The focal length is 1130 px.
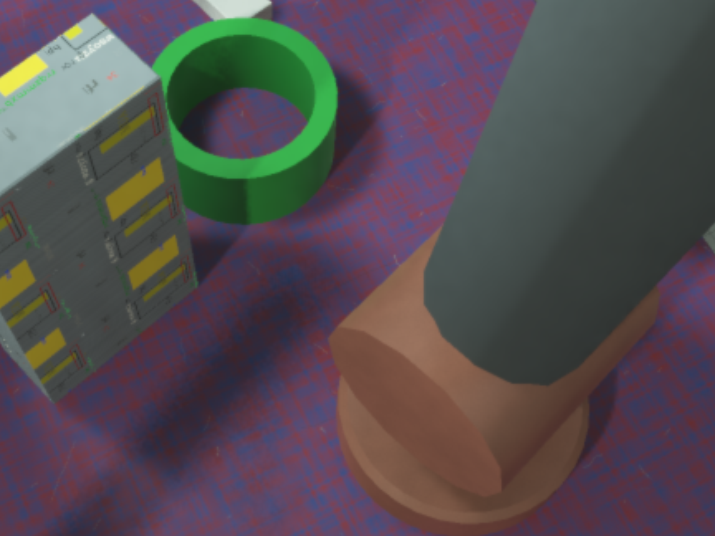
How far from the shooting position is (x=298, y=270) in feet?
1.94

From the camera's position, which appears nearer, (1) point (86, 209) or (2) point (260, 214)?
(1) point (86, 209)

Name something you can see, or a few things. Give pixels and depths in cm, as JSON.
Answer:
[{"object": "box", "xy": [60, 204], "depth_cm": 42.6}]

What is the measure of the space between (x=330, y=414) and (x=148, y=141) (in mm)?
180

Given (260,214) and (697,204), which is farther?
(260,214)

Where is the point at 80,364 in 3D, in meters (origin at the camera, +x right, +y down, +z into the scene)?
(-0.134, 0.047, 0.540)

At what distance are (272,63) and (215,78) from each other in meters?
0.03

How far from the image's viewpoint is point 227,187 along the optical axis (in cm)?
56.5

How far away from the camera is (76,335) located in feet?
1.69

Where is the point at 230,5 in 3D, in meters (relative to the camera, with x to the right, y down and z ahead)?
(-0.072, -0.148, 0.643)

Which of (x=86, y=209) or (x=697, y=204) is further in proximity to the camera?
(x=86, y=209)

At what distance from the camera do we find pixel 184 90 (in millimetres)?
608

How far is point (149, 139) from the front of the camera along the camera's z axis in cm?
44.3

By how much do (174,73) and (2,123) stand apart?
19.0cm

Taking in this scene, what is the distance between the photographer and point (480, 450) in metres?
0.41

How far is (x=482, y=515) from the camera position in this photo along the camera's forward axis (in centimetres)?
50.4

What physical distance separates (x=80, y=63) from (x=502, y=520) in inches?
10.57

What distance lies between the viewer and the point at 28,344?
48.6 centimetres
